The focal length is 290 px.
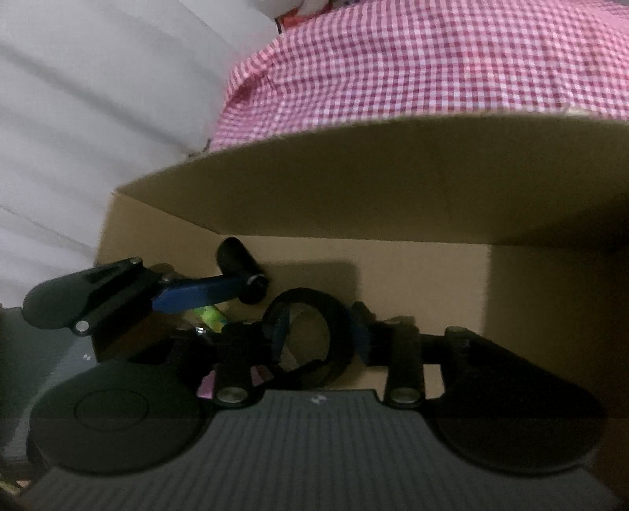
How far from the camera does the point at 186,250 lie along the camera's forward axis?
0.767 ft

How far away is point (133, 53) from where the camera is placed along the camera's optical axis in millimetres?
759

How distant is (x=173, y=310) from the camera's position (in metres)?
0.154

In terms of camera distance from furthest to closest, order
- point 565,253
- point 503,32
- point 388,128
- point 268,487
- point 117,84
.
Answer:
point 117,84 > point 503,32 > point 565,253 > point 388,128 > point 268,487

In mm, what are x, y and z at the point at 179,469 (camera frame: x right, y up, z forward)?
(-23, -37, 33)

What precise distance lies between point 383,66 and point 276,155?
17.7cm

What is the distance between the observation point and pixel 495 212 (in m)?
0.116

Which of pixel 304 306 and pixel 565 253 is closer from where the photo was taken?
pixel 565 253

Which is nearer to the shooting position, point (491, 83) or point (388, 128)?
point (388, 128)

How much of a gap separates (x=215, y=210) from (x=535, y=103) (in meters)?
0.247

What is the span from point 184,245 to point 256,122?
14.6cm

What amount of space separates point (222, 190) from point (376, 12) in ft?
0.759

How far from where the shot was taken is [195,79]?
0.993 metres

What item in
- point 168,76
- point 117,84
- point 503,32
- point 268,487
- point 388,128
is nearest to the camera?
point 268,487

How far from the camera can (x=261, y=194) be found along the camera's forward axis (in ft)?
0.518

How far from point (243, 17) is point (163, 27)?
35.3 centimetres

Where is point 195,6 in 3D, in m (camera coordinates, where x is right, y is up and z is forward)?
(-0.529, 1.015, 0.864)

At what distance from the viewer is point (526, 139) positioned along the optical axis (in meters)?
0.067

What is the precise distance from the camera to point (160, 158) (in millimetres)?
1055

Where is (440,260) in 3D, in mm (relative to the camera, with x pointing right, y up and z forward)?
(74, -10, 170)

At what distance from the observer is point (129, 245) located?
18.9 centimetres

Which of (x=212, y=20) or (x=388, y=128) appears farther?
(x=212, y=20)

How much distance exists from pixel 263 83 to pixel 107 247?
23.2cm
